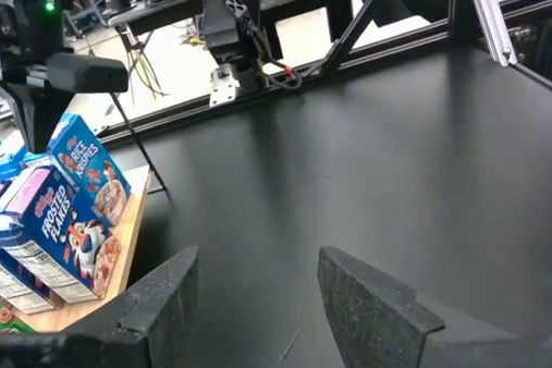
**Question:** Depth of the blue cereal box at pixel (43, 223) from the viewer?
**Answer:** 11.3 inches

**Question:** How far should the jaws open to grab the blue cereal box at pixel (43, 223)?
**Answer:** 3.3 inches

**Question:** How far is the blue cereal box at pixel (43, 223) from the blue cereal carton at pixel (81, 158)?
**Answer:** 4.9 inches

